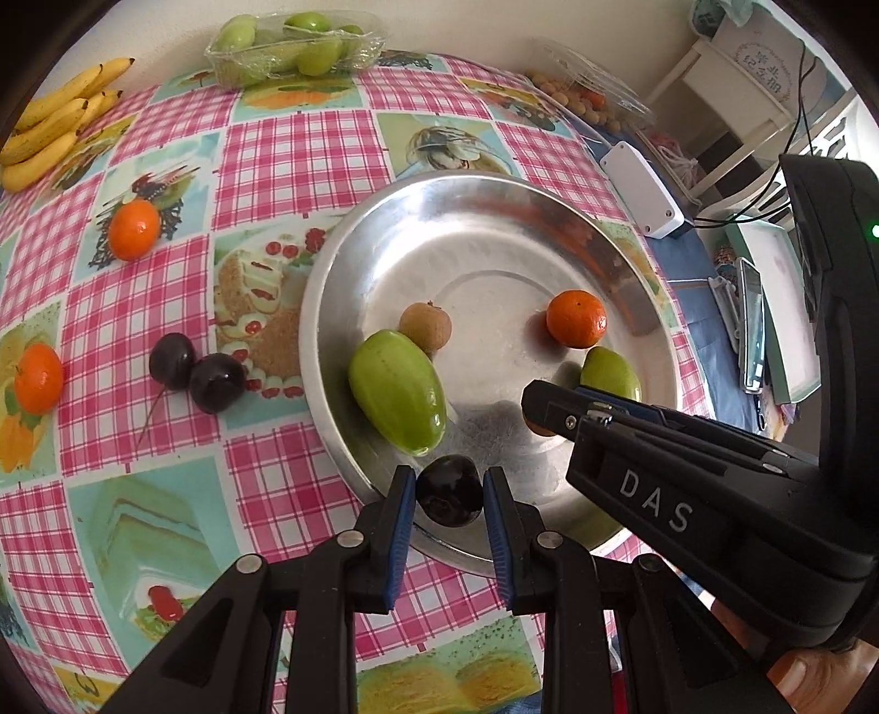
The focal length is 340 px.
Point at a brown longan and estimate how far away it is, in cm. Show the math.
Pixel: (426, 328)
Opposite edges: (406, 308), (447, 343)
Span in pixels = √((447 - 406)² + (343 - 308)²) = 54 px
Physical span ≈ 2.5 cm
Distance = focal length × physical span / span in pixels = 340 × 2.5 / 54 = 15.7 cm
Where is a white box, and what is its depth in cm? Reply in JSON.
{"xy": [643, 189], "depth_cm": 26.8}
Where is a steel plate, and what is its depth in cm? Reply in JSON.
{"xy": [384, 231], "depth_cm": 16.4}
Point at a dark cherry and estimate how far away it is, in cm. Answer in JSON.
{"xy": [449, 490], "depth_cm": 11.9}
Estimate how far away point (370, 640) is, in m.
0.127
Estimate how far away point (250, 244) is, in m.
0.156
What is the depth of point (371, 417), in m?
0.135
